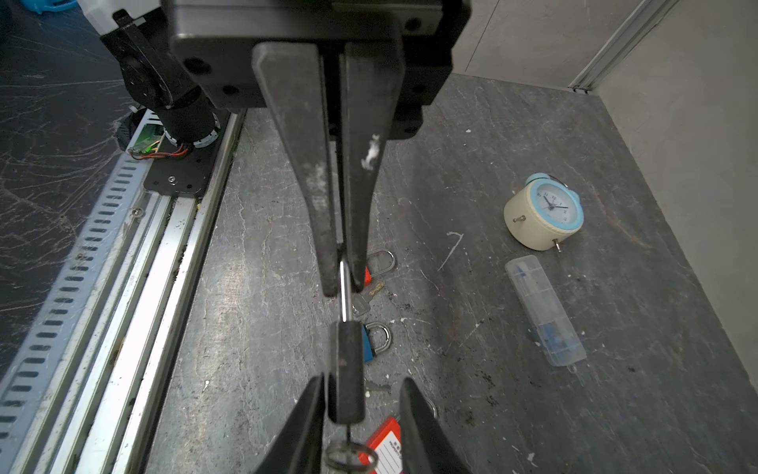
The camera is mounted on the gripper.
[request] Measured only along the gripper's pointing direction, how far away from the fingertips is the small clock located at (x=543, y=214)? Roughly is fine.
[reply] Approximately 26 cm
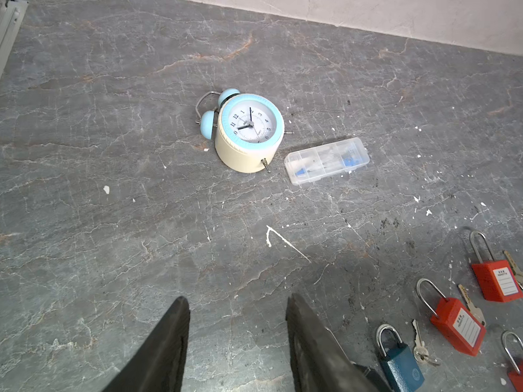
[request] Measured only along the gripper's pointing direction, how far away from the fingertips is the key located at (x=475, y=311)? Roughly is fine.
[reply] Approximately 13 cm
